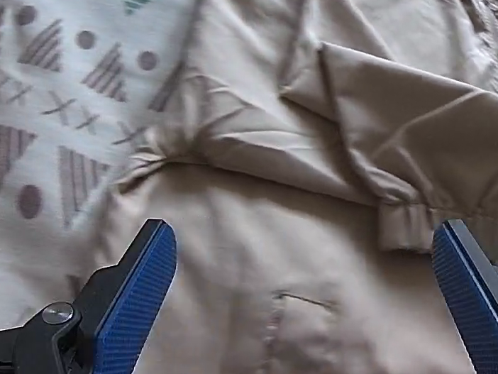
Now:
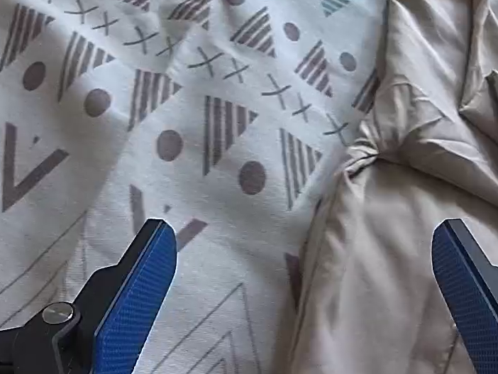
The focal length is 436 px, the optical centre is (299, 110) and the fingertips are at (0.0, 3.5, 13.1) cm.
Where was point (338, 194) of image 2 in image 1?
[105, 211]
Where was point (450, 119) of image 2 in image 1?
[257, 107]
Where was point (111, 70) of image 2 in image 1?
out of view
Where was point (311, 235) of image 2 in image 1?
[87, 255]
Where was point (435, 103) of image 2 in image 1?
[238, 91]
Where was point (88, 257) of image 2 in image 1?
out of view
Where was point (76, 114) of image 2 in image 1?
out of view
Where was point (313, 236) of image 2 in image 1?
[87, 256]
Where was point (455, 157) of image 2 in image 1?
[261, 150]
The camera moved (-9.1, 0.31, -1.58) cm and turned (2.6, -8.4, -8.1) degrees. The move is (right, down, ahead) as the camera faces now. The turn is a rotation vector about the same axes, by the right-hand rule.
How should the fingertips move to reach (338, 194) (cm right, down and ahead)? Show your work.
Match in image 1: (105, 211)
Lens distortion: too large to triangulate
Estimated depth ≈ 21.9 cm
Right of the camera = (x - centre x) × depth / focal length = (338 - 299) × 21.9 / 436 = 2.0 cm
Down from the camera = (y - centre y) × depth / focal length = (194 - 110) × 21.9 / 436 = 4.2 cm
Offset = (right, down, depth) - fingertips = (2.0, 4.2, 21.9) - (0.0, 3.5, 13.1) = (2.0, 0.7, 8.8) cm
Between the fingers? no
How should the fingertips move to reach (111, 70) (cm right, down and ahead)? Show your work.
Match in image 1: out of view, so can't triangulate
Estimated depth ≈ 22.8 cm
Right of the camera ≈ -10.6 cm
Down from the camera ≈ -2.2 cm
Offset = (right, down, depth) - fingertips = (-10.6, -2.2, 22.8) - (0.0, 3.5, 13.1) = (-10.6, -5.7, 9.7) cm
Between the fingers? no
